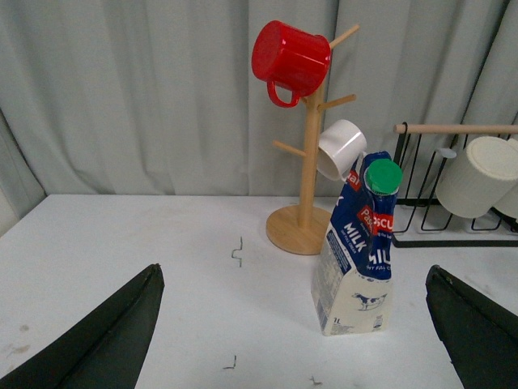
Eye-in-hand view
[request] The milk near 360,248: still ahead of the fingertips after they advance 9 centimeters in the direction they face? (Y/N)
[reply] Y
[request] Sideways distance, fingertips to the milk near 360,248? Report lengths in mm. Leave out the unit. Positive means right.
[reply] 93
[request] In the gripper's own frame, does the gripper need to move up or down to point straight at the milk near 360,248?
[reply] down
